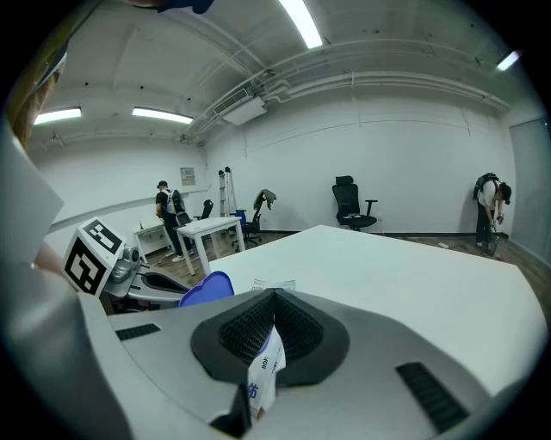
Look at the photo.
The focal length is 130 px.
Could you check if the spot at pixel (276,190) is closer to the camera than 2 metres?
nope
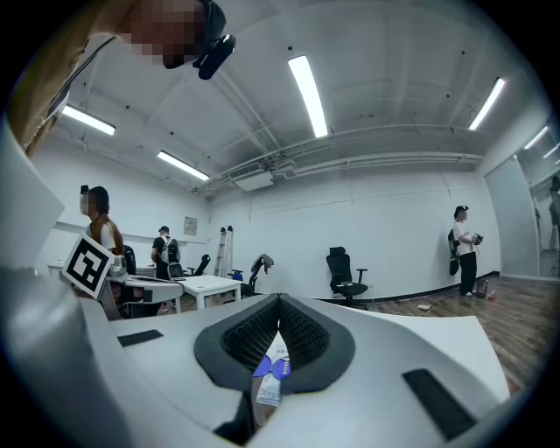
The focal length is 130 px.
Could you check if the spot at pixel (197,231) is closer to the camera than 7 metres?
yep
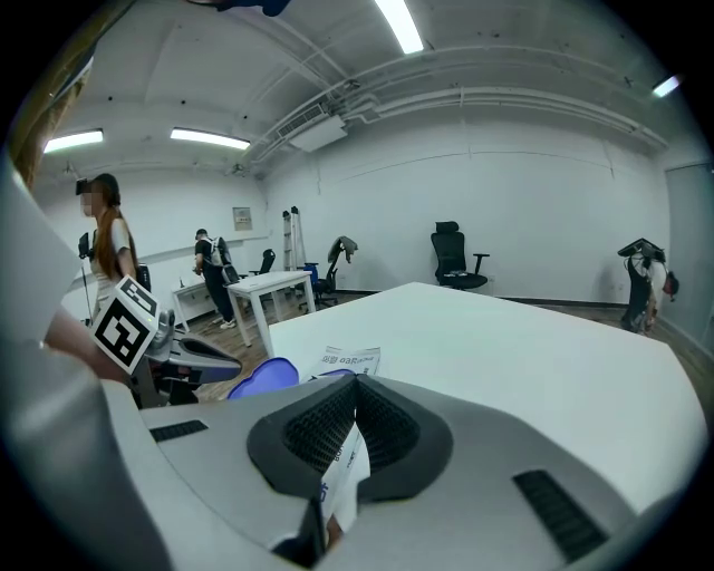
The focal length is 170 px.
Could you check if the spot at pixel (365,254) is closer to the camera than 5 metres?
yep
